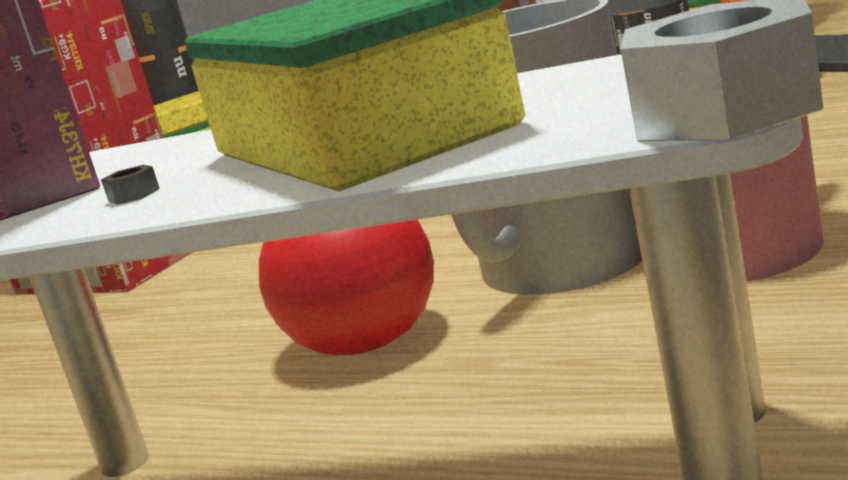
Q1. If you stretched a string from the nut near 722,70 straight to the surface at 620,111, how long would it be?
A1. 5.0 cm

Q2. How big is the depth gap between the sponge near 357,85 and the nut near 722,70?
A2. 3.4 cm

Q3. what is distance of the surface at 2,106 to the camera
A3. 30.9 cm

